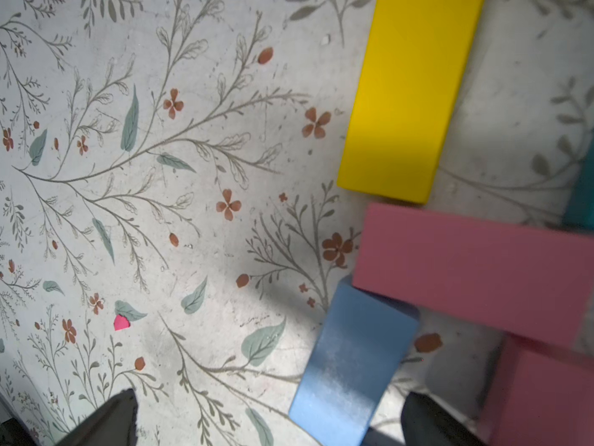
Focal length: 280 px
> If the aim is to nudge the light blue block seen at (354, 372) so it ends up nearer the pink block seen at (477, 266), should the gripper contact the light blue block seen at (354, 372) on its left or right side from the camera's perspective?
Left
> To get the pink block seen at (477, 266) sliding away from the light blue block seen at (354, 372), which side of it do I hit, left or right, camera view?
Left
> Which has less clearance from the photo's top edge, the pink block seen at (477, 266) or the yellow block seen at (406, 100)?
The yellow block
